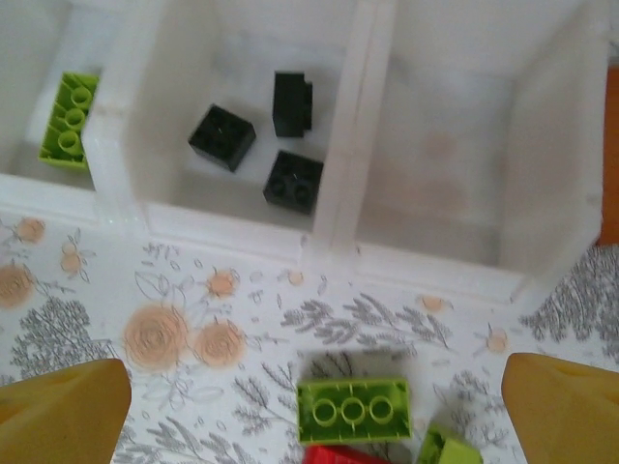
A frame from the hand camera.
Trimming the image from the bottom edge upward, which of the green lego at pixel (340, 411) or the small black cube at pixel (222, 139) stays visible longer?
the small black cube
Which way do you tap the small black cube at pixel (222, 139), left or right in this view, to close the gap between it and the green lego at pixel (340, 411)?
right
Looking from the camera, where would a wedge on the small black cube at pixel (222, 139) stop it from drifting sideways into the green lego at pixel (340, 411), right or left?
right
